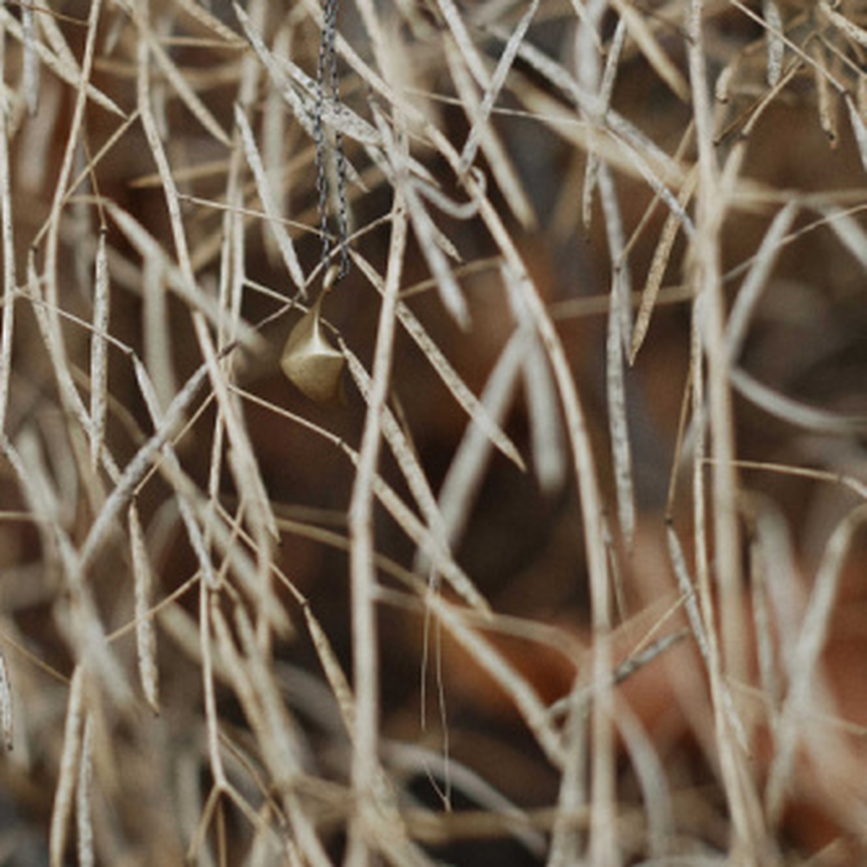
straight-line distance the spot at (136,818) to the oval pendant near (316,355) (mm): 139
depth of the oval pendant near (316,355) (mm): 311
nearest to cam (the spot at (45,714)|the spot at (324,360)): spot at (324,360)
